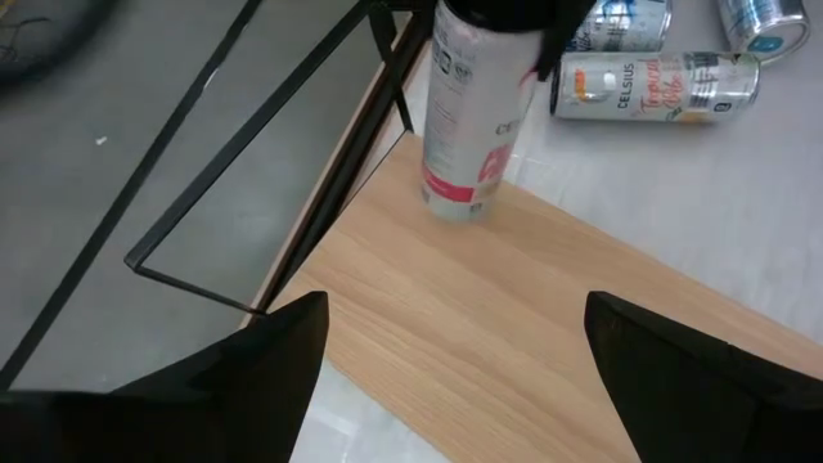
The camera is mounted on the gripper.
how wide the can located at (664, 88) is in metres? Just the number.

0.055

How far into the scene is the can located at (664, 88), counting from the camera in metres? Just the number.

0.342

